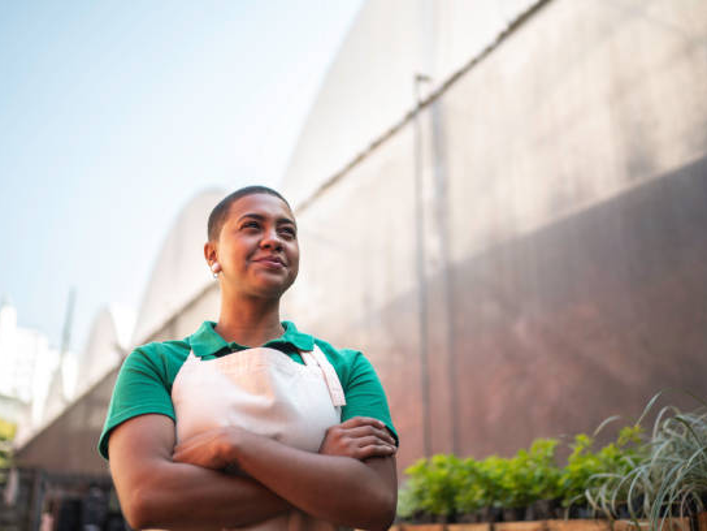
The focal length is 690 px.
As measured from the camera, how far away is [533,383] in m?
3.38

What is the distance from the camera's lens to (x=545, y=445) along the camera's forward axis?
2435 mm

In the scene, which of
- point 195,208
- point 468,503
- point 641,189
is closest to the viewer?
point 468,503

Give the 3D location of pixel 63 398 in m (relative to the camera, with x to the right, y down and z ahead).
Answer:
(-6.51, 2.98, 15.35)

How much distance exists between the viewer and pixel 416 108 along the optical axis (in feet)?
15.5

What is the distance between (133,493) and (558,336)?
8.73ft

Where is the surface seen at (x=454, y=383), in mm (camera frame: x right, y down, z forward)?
(581, 678, 3956)

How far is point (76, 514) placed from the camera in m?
4.60

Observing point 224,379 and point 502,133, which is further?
point 502,133

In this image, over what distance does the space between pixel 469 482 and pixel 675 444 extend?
2.99 feet

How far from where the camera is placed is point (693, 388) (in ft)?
8.66

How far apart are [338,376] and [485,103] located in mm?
3210

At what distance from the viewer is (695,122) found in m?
2.80

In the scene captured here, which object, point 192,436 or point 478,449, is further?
point 478,449

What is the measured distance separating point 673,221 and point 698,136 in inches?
14.1

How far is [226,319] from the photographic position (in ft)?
3.90

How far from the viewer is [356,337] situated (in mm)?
5102

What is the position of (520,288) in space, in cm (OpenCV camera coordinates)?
(88, 12, 360)

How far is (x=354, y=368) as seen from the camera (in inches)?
47.9

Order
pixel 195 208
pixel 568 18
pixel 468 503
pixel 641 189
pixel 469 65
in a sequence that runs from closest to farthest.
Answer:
1. pixel 468 503
2. pixel 641 189
3. pixel 568 18
4. pixel 469 65
5. pixel 195 208

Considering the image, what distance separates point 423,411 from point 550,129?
5.94 ft

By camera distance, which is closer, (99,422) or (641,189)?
(641,189)

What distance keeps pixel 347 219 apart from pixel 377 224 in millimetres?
460
